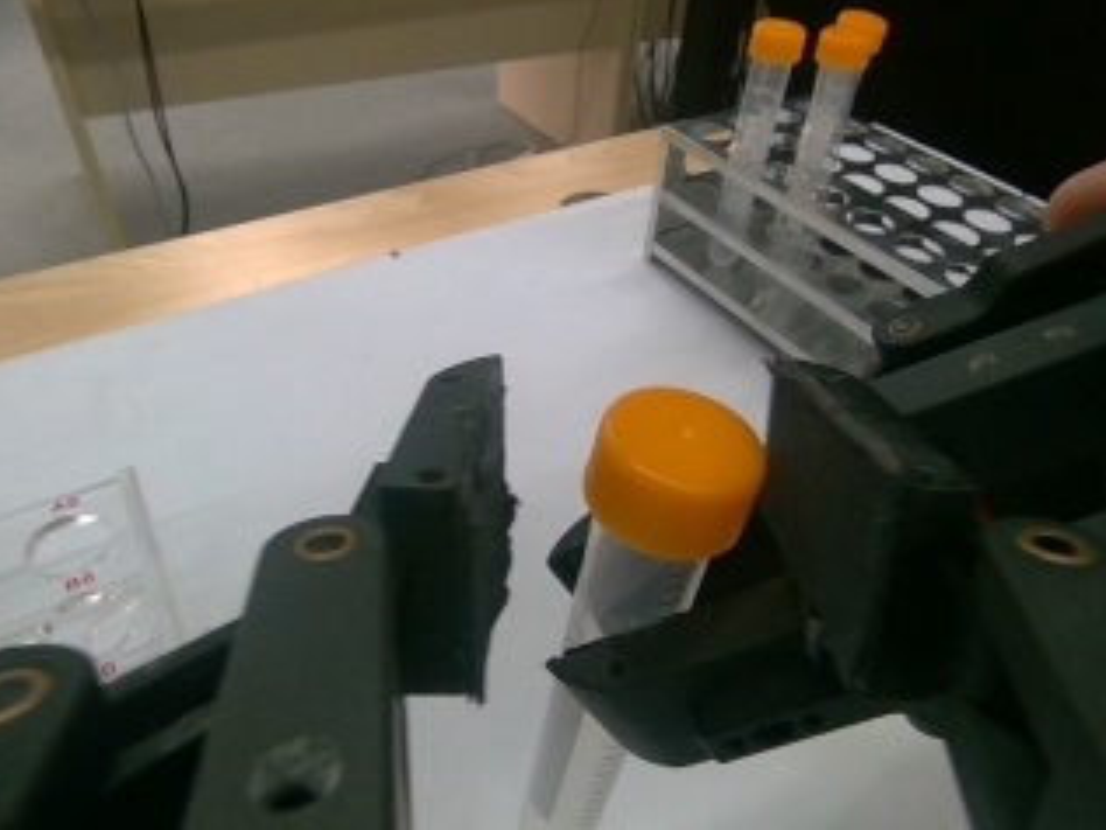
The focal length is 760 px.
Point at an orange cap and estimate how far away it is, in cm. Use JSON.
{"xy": [677, 471], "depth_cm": 8.9}
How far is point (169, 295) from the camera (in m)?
0.387
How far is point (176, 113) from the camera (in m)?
2.134
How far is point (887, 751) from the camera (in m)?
0.218
